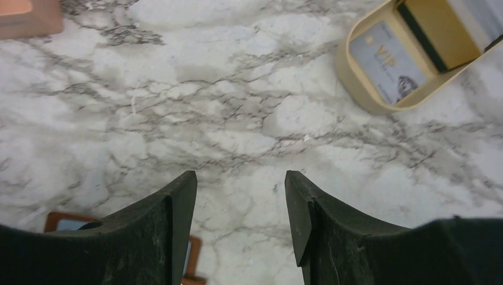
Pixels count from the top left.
Q1. if the hand moves 40 cm straight ahead, does it still fall short of the pale grey VIP card at pixel (387, 62)
A1. No.

Q2. Is it a move to the right to line the TCP up with the pale grey VIP card at pixel (387, 62)?
A2. Yes.

